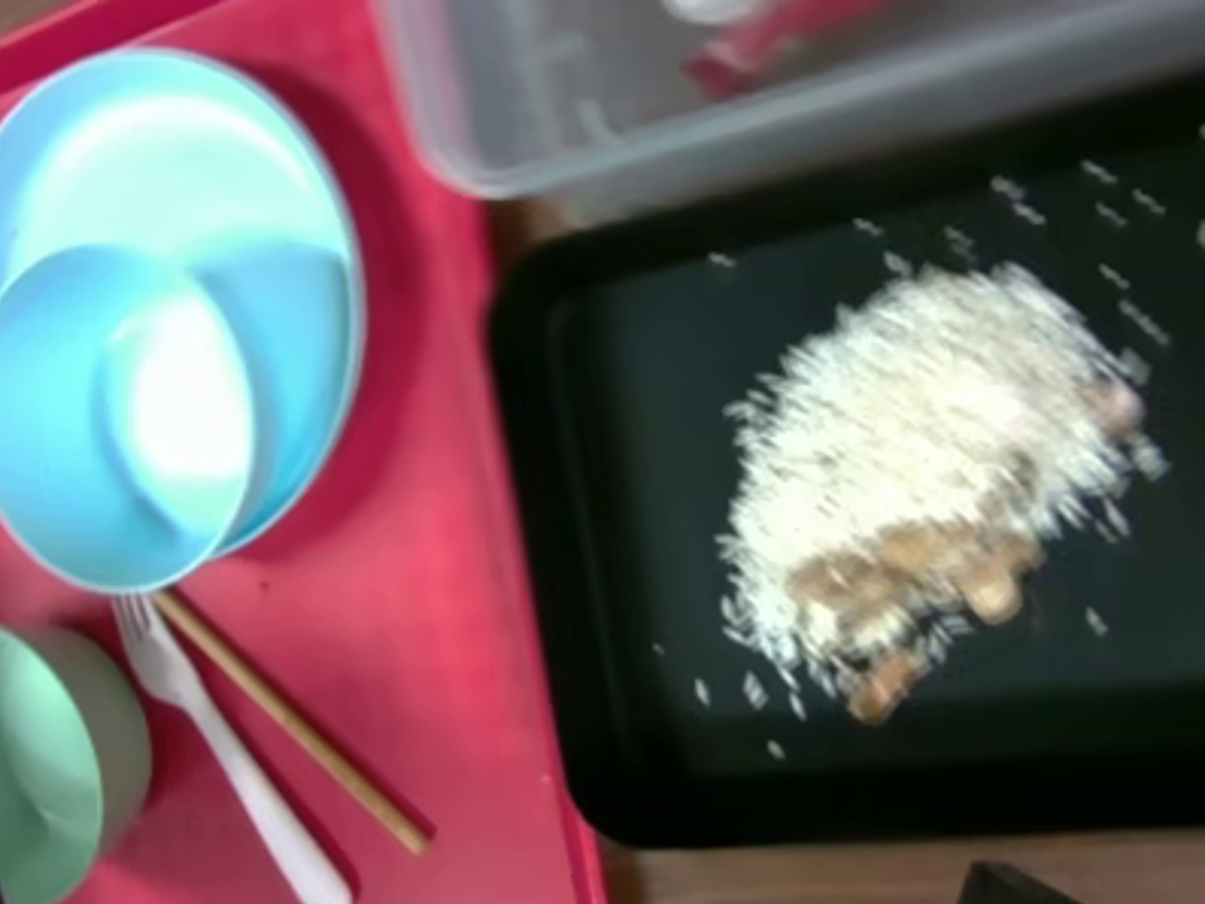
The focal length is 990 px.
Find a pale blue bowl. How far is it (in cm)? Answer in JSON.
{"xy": [110, 392], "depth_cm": 38.8}
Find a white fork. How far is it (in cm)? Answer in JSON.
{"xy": [159, 656], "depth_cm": 39.5}
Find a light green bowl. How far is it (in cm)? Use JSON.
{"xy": [10, 732], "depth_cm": 43.6}
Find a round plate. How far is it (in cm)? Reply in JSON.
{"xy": [153, 156], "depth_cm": 36.1}
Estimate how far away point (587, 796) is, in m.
0.312
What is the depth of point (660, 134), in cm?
21.3
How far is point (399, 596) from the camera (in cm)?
35.9
